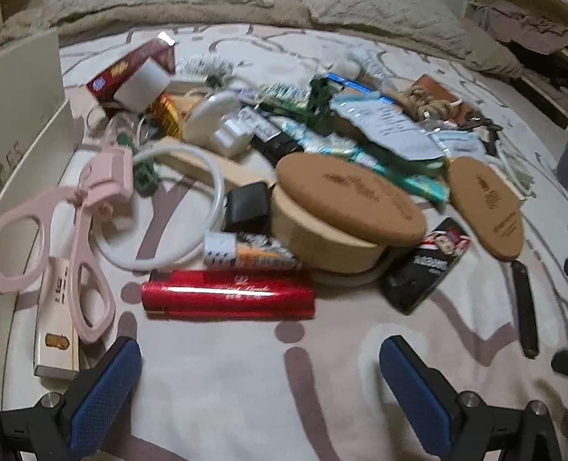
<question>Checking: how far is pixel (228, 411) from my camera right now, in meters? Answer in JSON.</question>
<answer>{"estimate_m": 0.095}</answer>
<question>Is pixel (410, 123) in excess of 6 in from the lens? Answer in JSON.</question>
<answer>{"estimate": true}</answer>
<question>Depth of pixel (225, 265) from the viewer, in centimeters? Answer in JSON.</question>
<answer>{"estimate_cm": 12.7}</answer>
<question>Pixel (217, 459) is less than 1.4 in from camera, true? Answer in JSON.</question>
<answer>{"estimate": false}</answer>
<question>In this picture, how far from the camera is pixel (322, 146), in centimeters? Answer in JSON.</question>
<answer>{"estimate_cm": 21.3}</answer>
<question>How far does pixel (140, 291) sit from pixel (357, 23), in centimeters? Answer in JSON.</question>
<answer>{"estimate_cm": 89.1}</answer>
